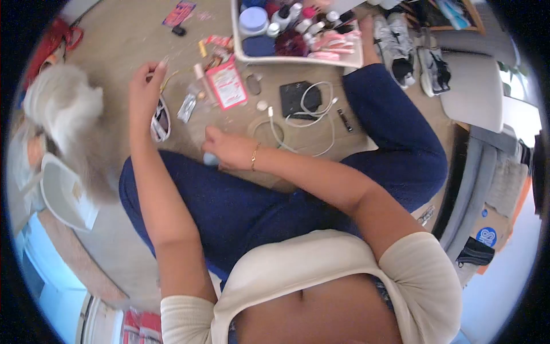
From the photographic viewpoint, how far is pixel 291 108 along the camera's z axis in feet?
1.342

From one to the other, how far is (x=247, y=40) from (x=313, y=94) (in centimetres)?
21.8

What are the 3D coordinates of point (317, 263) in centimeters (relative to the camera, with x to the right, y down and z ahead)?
(4.5, 9.9, 17.5)

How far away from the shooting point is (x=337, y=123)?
1.527 ft

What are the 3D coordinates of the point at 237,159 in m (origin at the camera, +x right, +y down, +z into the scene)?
(-0.068, -0.025, 0.303)

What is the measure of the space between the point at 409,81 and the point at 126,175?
792 mm

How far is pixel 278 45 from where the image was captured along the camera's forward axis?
0.280 metres

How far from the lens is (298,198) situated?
0.336 m

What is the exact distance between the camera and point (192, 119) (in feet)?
1.170

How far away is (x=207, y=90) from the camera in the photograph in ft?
1.115

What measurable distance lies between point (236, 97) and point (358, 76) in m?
0.356

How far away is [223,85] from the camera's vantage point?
0.346m

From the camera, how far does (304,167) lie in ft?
0.974

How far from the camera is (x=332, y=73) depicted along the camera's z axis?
425 mm

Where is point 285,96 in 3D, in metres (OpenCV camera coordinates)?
(0.021, -0.188, 0.399)
